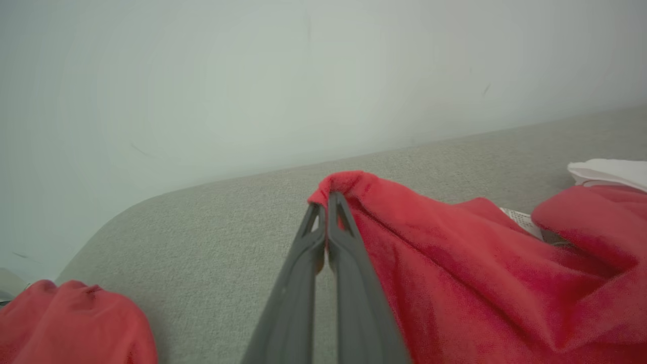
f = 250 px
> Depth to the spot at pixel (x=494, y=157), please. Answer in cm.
26.4 cm.
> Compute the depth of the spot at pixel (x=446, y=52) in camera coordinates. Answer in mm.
355 mm.
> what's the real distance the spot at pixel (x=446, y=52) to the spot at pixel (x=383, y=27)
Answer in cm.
10.4 cm.
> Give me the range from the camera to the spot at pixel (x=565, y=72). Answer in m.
0.377 m.
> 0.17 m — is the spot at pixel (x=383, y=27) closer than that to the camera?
No.
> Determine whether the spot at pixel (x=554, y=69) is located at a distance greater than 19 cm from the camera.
Yes.
